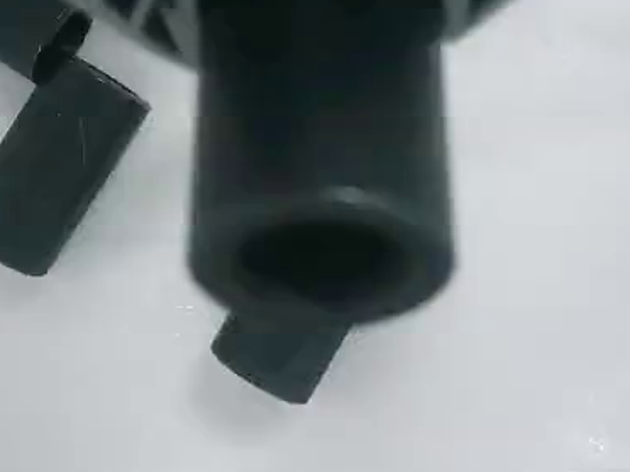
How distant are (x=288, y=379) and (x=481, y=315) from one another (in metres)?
0.072

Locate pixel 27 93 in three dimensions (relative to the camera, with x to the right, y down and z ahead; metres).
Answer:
(-0.098, -0.048, 0.251)

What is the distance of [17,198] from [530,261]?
0.535 ft

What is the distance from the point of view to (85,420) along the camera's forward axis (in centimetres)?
25.8

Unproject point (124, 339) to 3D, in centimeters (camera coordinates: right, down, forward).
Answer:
(-6.4, 3.5, 25.7)

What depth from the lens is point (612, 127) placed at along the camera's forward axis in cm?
25.9

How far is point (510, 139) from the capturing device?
25.8 centimetres

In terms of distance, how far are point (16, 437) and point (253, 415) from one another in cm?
8.0

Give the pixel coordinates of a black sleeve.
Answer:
[322, 104]

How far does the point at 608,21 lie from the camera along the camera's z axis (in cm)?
25.7

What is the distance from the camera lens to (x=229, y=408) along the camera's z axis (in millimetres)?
260

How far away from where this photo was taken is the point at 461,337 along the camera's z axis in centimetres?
26.1

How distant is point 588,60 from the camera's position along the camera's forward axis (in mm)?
257

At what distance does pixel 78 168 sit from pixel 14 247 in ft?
0.101

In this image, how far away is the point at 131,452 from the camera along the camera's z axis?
0.851 feet
